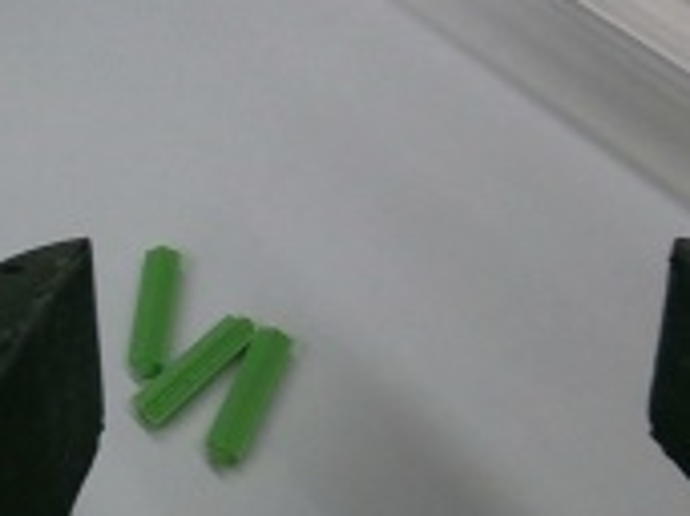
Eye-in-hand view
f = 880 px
depth to the surface at <30, 481> (inches) = 3
distance the surface at <441, 409> to the surface at <324, 42> (inches) = 4
distant one of the surface at <324, 42>, the surface at <575, 280> = surface at <324, 42>
the surface at <34, 473> depth from viewpoint (inches) = 3
the surface at <34, 473> / the surface at <575, 280> distance (inches) = 5
depth reading for the surface at <466, 38> (inches) = 8
